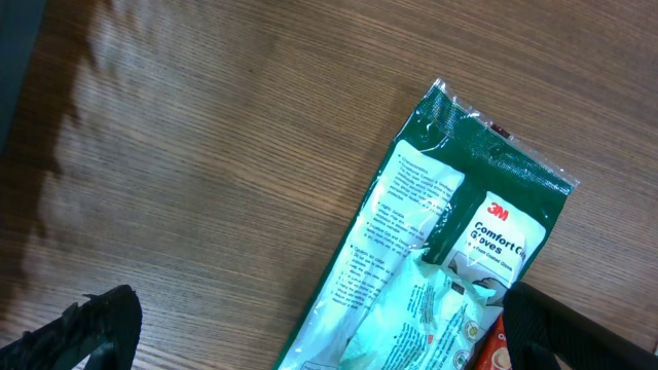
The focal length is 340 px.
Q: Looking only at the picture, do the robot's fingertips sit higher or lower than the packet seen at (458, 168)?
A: lower
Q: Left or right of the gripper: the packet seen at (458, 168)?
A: right
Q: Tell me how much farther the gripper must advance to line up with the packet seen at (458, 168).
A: 14.0 centimetres
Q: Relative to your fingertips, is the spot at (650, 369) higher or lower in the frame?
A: lower
